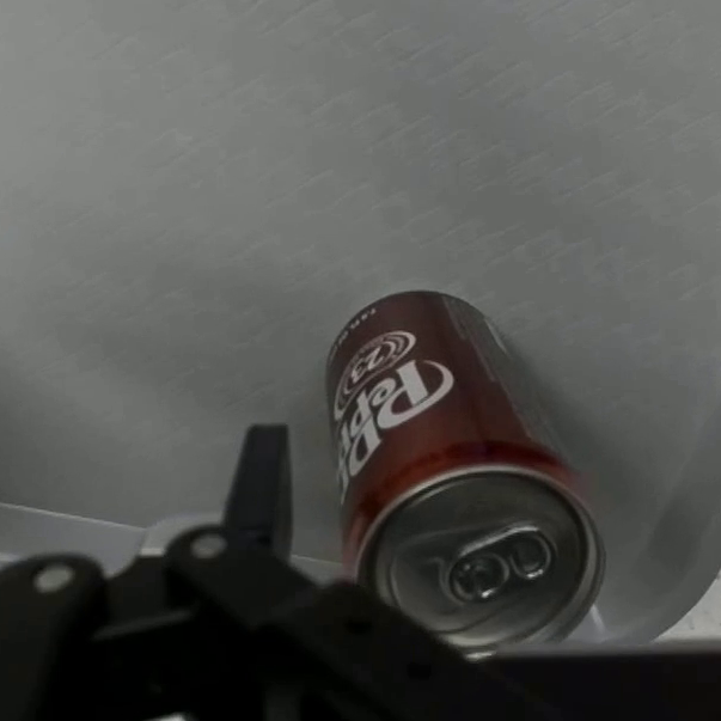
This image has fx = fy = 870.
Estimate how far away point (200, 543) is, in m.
0.113
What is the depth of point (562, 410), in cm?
29.3
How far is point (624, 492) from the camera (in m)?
0.308
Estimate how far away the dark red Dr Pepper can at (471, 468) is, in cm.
19.5
